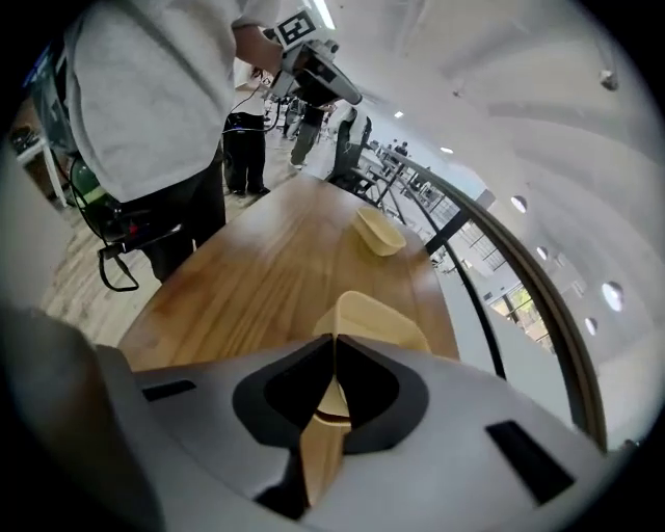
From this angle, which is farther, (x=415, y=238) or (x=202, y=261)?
(x=415, y=238)

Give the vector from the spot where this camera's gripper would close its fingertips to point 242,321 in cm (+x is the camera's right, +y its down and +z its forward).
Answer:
(-11.0, 2.3, 6.7)

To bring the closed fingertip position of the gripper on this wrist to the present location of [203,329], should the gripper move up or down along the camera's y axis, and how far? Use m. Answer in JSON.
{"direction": "down", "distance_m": 0.028}

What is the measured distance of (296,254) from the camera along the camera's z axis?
28.9 cm

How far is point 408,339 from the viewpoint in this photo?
191 mm

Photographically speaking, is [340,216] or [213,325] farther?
[340,216]

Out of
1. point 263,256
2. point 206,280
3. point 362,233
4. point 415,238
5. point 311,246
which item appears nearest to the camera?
point 206,280

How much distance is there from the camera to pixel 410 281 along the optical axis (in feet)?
1.30

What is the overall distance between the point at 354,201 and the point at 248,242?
0.45 meters

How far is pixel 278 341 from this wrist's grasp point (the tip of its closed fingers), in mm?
109

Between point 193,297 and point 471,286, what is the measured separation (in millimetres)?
760

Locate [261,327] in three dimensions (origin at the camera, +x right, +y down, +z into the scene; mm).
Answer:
(-95, 85, 181)

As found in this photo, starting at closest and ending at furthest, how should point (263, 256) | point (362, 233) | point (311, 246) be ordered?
point (263, 256) → point (311, 246) → point (362, 233)

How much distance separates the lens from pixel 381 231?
47.3 centimetres

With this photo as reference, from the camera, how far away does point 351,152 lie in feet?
4.13

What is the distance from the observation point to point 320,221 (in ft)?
1.29

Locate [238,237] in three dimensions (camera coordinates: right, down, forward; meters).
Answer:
(-0.174, -0.042, 0.253)

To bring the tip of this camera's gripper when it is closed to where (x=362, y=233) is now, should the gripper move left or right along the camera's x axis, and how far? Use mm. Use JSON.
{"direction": "right", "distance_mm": 78}

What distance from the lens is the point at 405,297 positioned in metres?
0.34

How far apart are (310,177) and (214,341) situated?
605 mm

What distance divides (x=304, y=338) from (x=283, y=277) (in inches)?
3.90

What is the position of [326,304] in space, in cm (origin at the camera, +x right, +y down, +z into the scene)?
(-1.5, 7.0, 24.5)

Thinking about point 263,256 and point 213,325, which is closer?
point 213,325

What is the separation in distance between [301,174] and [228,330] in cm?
58.8

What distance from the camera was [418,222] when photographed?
4.52 meters

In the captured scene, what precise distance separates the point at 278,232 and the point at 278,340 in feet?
0.68

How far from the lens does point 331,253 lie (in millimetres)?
335
